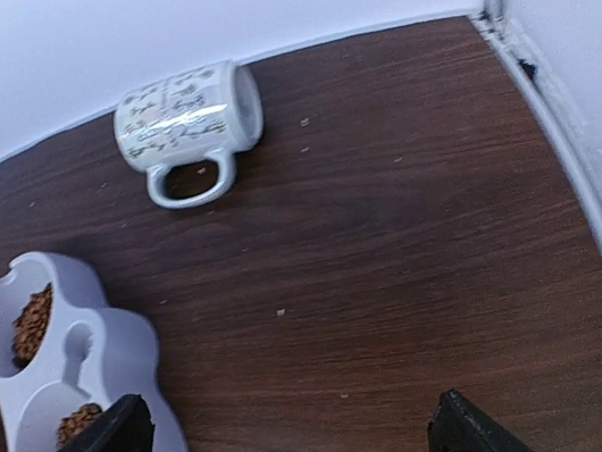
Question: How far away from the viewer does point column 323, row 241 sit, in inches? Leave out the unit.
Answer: 11.8

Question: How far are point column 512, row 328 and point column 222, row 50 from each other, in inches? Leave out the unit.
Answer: 17.8

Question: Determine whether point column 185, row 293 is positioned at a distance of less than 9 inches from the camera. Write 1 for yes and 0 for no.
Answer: 0

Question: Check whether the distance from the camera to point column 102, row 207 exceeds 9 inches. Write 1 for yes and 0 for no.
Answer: 1

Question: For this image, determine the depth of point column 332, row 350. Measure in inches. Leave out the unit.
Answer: 10.1

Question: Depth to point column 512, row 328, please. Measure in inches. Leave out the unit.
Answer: 9.0

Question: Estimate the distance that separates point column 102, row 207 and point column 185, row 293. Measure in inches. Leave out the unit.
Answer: 6.7

